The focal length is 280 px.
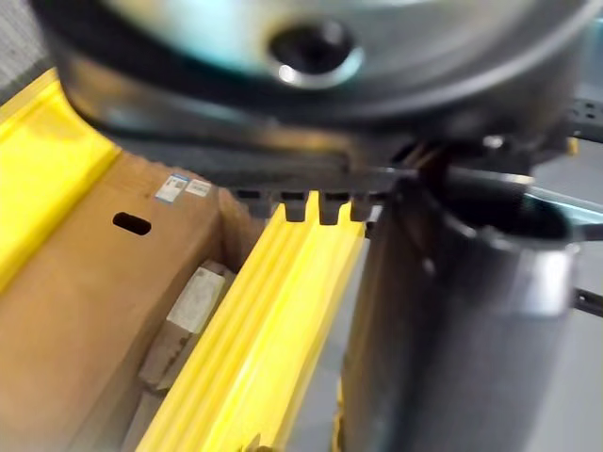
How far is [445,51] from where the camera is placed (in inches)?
1.59

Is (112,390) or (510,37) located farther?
(112,390)

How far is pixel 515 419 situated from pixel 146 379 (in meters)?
0.48

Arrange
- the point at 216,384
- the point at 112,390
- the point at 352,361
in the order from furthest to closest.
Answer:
the point at 112,390 > the point at 216,384 > the point at 352,361

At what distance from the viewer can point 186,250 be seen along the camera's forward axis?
0.47m

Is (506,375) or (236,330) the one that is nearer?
(506,375)

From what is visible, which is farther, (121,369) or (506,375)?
(121,369)

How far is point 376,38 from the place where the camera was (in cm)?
4.0

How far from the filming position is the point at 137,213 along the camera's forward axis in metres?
0.50

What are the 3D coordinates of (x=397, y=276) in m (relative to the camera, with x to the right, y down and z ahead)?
(0.016, 0.006, 0.053)

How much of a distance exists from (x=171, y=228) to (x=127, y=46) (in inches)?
19.37

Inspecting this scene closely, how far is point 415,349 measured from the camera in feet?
0.17

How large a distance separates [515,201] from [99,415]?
52.2cm

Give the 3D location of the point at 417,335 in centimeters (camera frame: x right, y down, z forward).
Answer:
(1.8, 1.7, 5.0)

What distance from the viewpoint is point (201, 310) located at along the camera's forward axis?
1.437ft

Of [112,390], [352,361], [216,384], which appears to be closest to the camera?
[352,361]

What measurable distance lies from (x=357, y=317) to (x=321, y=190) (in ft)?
0.12

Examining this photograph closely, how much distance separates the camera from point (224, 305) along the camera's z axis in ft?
0.79

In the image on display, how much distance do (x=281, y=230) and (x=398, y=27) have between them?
0.23 m

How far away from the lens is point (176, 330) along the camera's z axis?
1.393 feet

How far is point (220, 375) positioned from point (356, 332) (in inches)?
7.55

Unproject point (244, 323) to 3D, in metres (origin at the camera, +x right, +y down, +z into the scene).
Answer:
(-0.058, 0.067, 0.234)

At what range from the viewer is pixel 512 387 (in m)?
0.05
